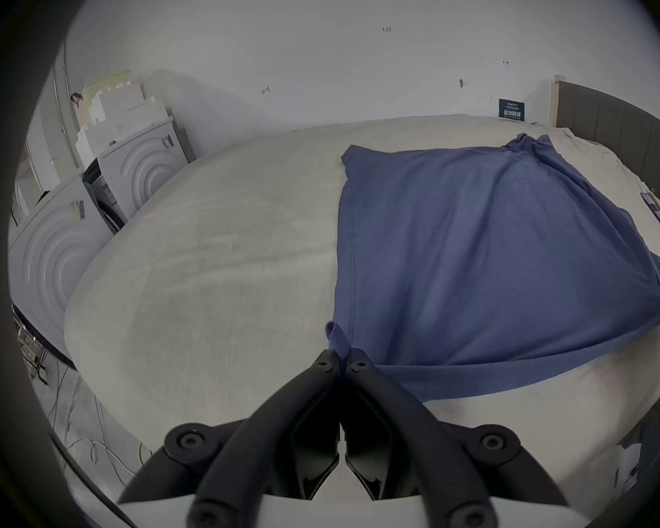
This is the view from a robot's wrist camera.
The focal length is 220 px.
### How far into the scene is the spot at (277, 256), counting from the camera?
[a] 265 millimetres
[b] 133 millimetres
[a]

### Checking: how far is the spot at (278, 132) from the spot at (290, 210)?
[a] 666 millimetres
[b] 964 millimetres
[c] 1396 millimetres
[b]

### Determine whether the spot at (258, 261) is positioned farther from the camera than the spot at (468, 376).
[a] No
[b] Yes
[b]

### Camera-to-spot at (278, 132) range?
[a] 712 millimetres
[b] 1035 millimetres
[b]

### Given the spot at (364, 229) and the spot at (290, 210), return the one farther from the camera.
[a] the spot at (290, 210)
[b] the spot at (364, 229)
[a]

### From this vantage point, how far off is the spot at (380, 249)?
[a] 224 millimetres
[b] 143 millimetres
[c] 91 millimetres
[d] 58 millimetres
[a]

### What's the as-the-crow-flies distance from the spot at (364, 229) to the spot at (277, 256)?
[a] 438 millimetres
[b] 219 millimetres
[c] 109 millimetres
[c]

